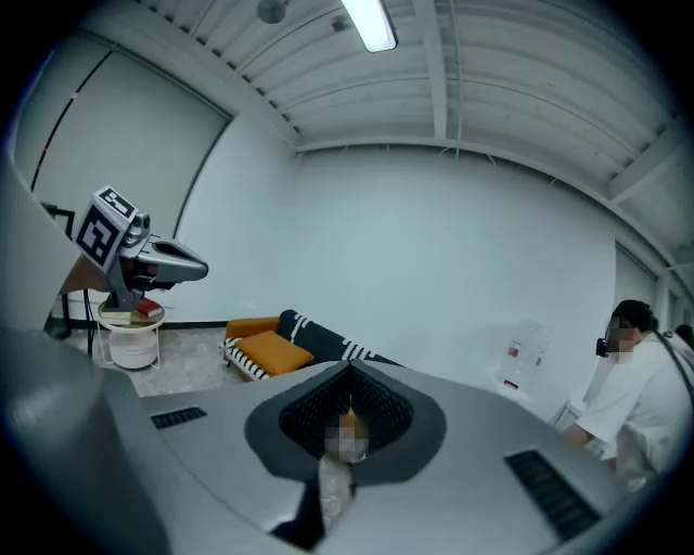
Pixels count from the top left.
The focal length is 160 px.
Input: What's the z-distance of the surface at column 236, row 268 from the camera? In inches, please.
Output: 71.5 in.
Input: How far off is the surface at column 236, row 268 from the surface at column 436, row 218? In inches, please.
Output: 88.9 in.
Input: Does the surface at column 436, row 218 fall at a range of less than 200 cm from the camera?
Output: Yes.
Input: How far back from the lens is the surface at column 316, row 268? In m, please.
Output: 1.665 m.
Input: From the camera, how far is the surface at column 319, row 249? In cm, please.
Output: 168.4 cm.
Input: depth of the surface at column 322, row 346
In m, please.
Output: 1.402 m.
